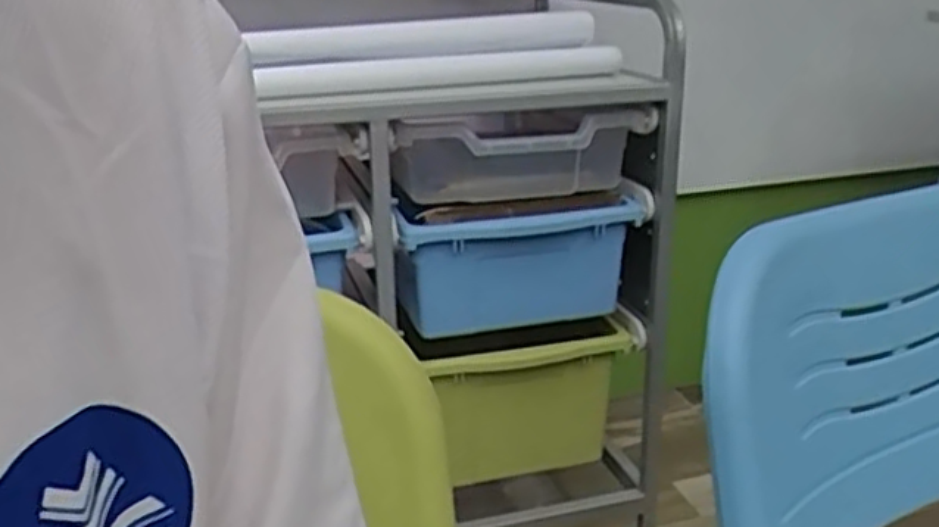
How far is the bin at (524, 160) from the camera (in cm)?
101.3
